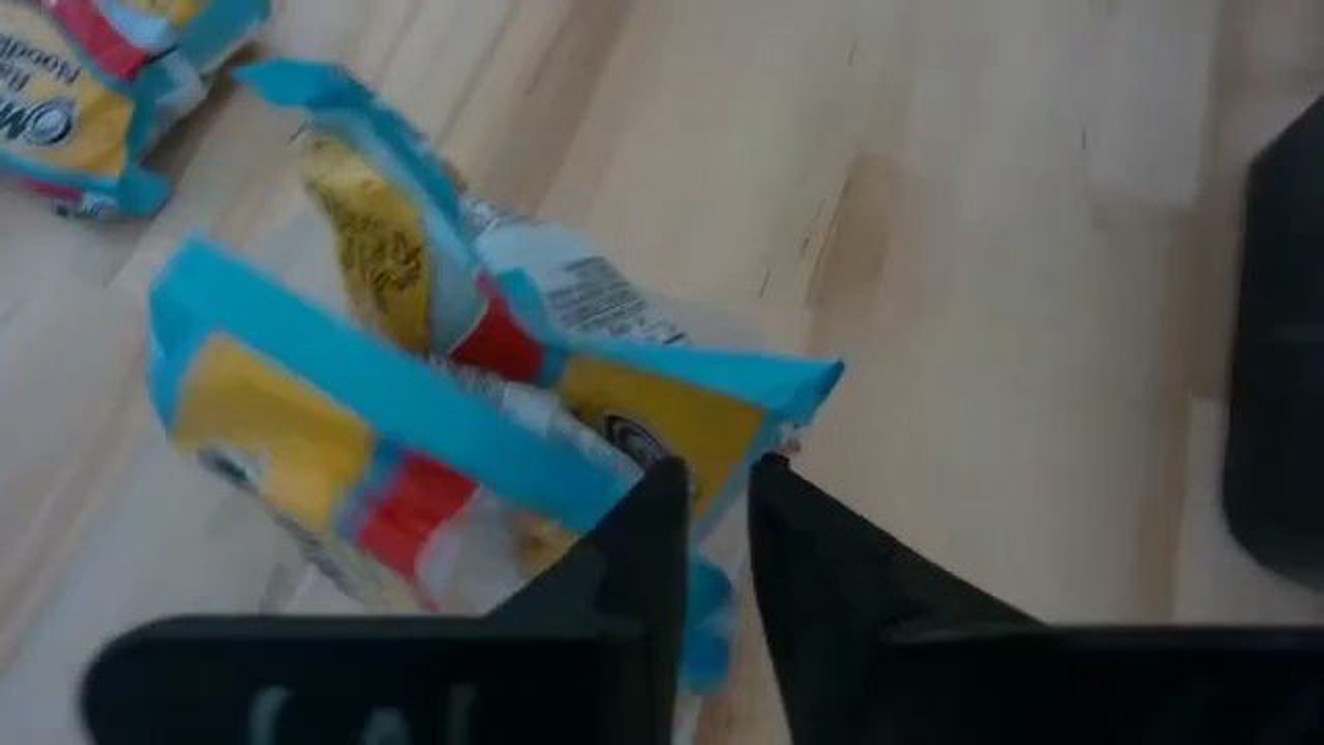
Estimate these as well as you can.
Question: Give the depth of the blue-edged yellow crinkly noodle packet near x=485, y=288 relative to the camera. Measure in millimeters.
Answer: I'd estimate 110 millimeters.

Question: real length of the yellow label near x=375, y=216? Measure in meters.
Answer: Roughly 0.037 meters at its longest.

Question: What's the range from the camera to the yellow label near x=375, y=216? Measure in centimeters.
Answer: I'd estimate 10.7 centimeters.

